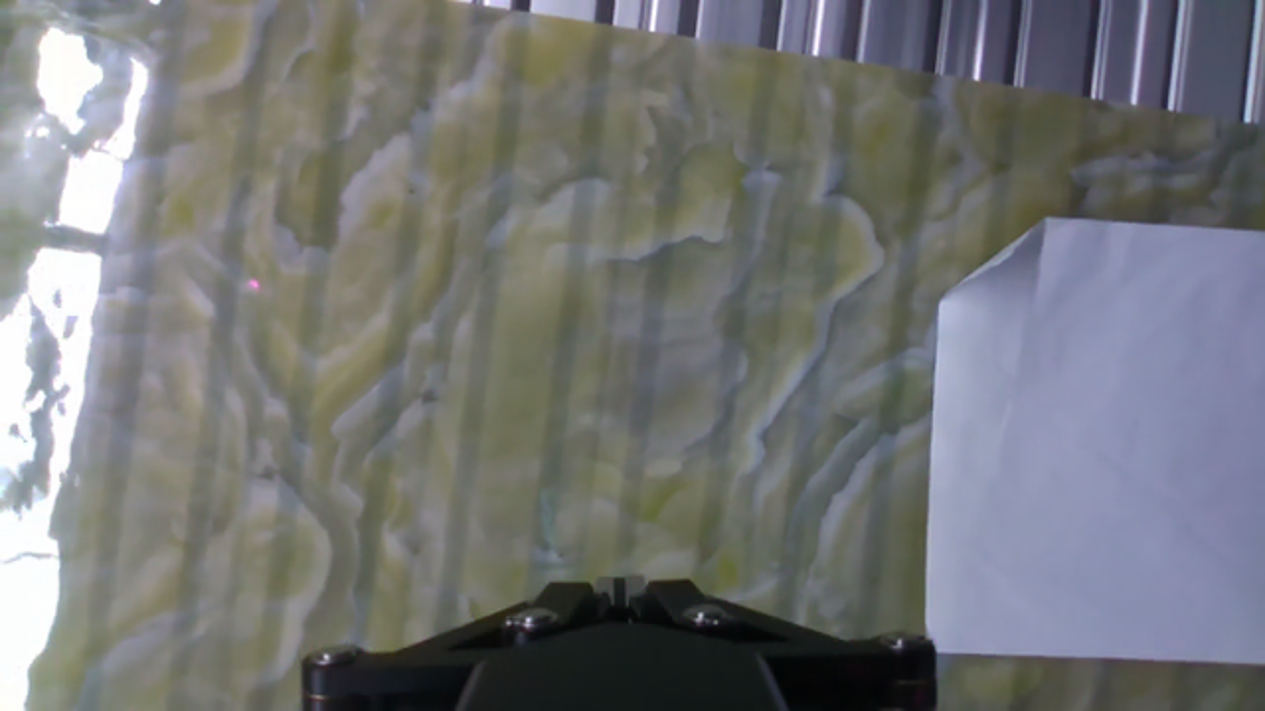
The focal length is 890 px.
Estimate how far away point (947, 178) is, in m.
0.43
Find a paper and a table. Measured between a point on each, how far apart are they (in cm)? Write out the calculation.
Paper: pixel (1097, 455), depth ~ 43.4 cm
Table: pixel (495, 338), depth ~ 42.4 cm
Offset in the image plane ~ 29.6 cm
Depth offset = 43.4 - 42.4 = 1.0 cm
Distance = sqrt(offset in the image plane**2 + depth offset**2) = sqrt(29.6**2 + 1.0**2) = 29.6 cm
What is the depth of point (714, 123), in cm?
42.9
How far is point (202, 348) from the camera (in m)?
0.42
